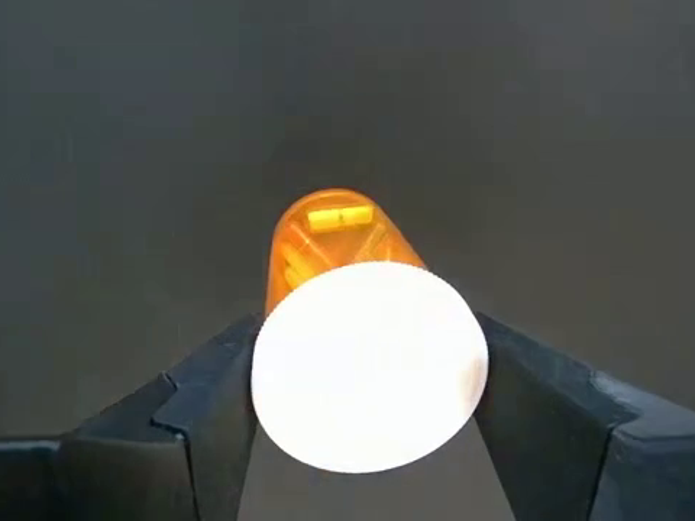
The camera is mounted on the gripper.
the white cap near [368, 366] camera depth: 83 millimeters
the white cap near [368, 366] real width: 43 millimeters
